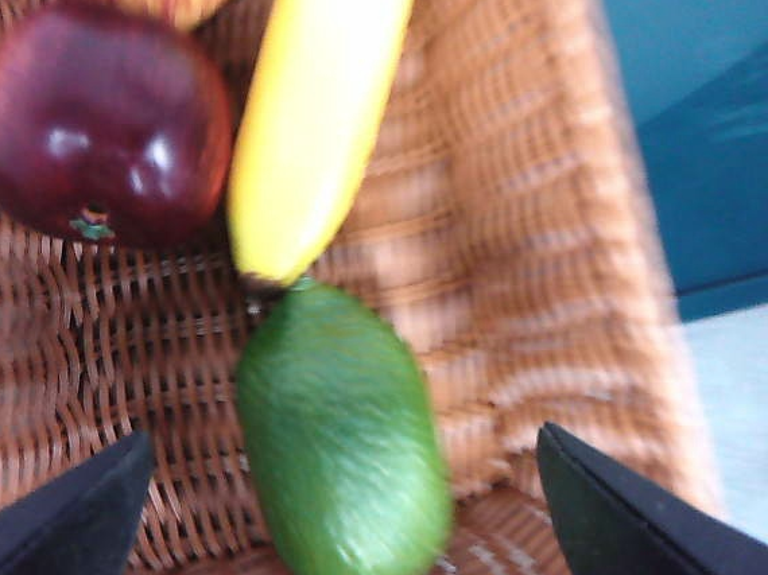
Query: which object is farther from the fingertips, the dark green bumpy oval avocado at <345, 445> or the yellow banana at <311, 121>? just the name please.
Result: the yellow banana
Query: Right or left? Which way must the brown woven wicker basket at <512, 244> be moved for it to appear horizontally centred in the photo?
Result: left
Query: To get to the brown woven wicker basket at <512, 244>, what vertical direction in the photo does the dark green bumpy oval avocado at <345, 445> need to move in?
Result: up
